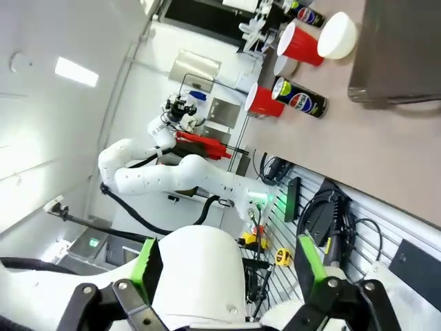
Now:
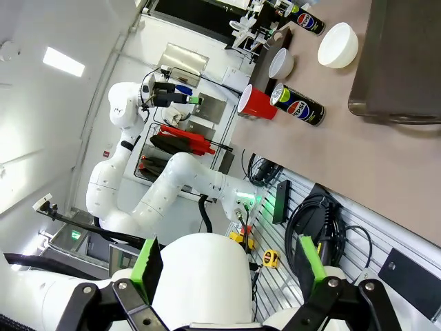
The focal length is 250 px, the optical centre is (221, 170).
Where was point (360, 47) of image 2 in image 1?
[358, 35]
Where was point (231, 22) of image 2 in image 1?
[240, 25]
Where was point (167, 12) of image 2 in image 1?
[177, 18]
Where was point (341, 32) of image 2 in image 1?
[339, 21]
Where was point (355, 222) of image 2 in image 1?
[364, 215]
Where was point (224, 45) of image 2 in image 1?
[236, 48]
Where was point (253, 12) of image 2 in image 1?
[262, 14]
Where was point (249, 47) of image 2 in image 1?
[260, 50]
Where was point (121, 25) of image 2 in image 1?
[132, 34]
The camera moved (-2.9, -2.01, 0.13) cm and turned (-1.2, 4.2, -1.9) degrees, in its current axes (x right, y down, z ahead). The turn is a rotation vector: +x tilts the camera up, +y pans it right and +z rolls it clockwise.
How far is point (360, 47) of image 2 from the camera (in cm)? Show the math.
Match in image 1: (358, 35)
Lens distortion: too large to triangulate
Depth ≈ 42.9 cm
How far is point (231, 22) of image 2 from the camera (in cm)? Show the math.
Match in image 1: (240, 25)
Lens distortion: too large to triangulate
Depth ≈ 303.8 cm
